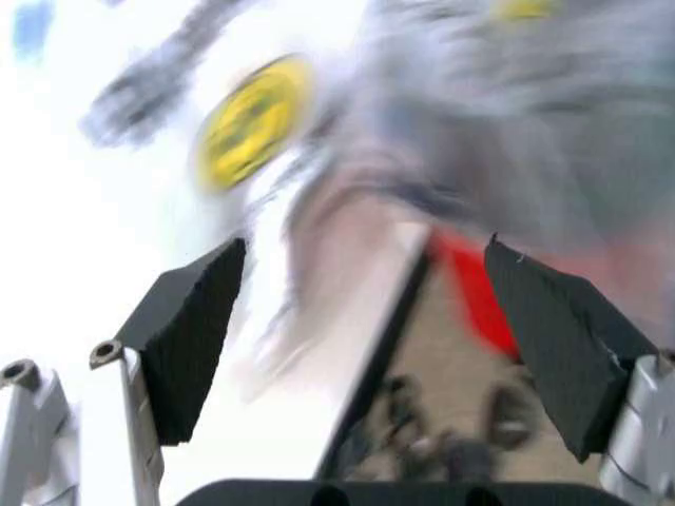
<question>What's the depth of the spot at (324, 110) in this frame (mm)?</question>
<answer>Approx. 380 millimetres</answer>
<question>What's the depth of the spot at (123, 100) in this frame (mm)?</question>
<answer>Approx. 293 millimetres</answer>
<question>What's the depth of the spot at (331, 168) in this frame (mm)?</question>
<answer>Approx. 392 millimetres</answer>
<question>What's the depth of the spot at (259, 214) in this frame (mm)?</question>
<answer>Approx. 372 millimetres</answer>
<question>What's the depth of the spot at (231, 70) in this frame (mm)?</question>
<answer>Approx. 347 millimetres</answer>
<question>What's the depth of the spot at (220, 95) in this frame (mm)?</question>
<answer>Approx. 350 millimetres</answer>
